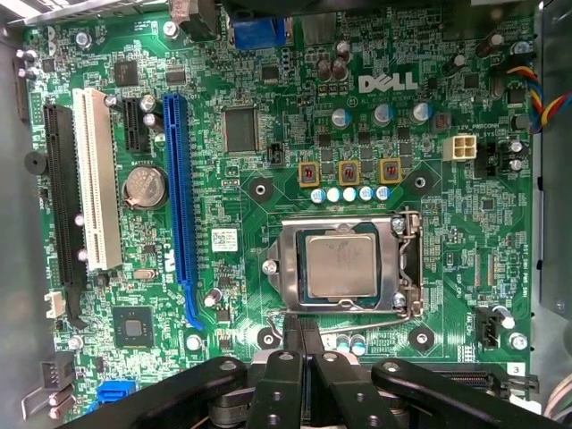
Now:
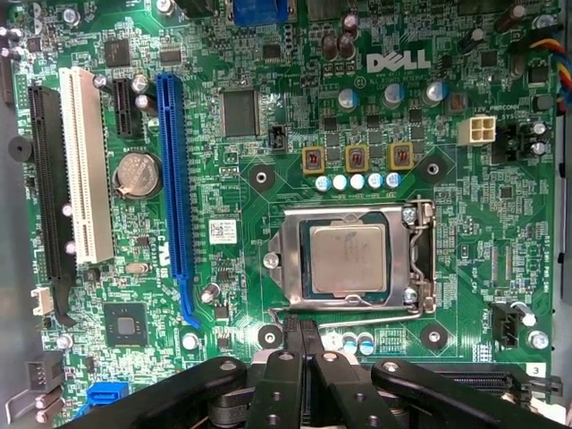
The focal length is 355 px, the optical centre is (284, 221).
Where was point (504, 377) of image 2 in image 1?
[486, 376]
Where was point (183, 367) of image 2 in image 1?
[187, 367]
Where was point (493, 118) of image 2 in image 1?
[474, 137]
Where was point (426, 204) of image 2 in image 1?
[414, 215]
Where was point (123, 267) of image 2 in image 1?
[131, 273]
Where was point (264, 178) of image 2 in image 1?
[263, 190]
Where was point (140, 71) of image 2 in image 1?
[148, 91]
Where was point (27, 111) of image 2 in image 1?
[41, 127]
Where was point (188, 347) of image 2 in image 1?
[191, 348]
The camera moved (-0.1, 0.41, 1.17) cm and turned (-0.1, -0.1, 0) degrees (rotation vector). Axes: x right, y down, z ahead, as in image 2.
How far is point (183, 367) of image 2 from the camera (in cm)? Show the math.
Match in image 1: (187, 367)
Lens distortion: small
Without the rotation = (187, 367) rotated by (0.1, 0.1, 0) degrees = (188, 366)
Shift in x = 188 − 183 = 5 px, too small to triangulate
Estimated depth ≈ 17.4 cm
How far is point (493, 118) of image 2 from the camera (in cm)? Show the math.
Match in image 1: (474, 137)
Lens distortion: small
Without the rotation = (474, 137) rotated by (0.1, 0.1, 0) degrees = (475, 136)
Shift in x = 475 − 493 = -18 px
Pixels from centre = 475 − 284 = 191 px
Depth = (focal length × move right − pixels from centre × move ahead) ÷ shift = (355 × (-0.1) − 191 × 1.17) ÷ (-18) = (-35.5 − 223.47) ÷ (-18) = -258.97 ÷ (-18) = 14.4 cm
